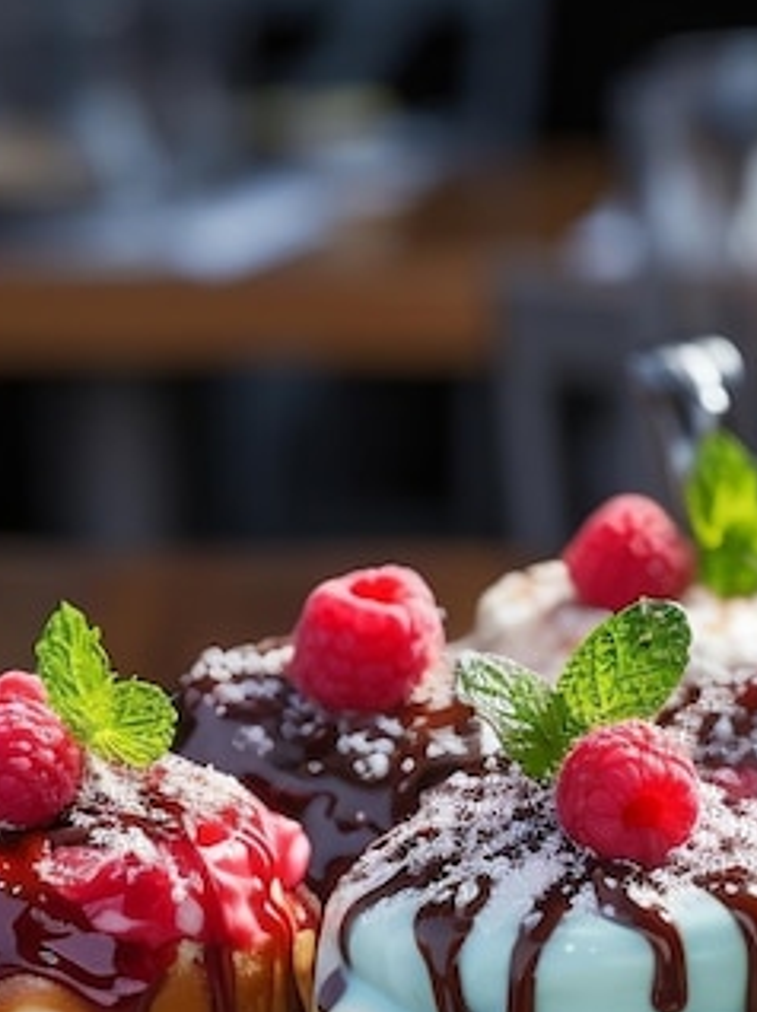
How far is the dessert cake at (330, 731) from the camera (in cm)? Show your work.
Endpoints: (191, 761), (416, 571)
True span ≈ 4.5 cm
Apparent span = sqrt((416 - 191)^2 + (761 - 571)^2) = 294 px
Focal length ≈ 4520 px
Depth = focal length * true span / apparent span = 4520 * 4.5 / 294 = 69.2 cm
